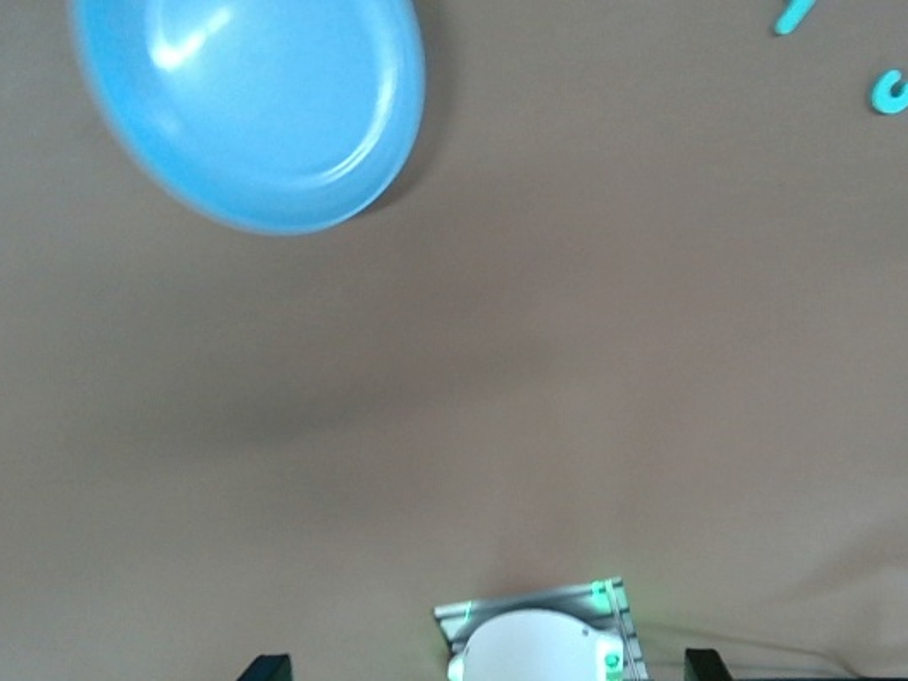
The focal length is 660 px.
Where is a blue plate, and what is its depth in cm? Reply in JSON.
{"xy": [273, 111], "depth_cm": 41.5}
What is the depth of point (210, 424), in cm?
55.0
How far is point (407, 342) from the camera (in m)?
0.508
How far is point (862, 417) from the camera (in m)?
0.540
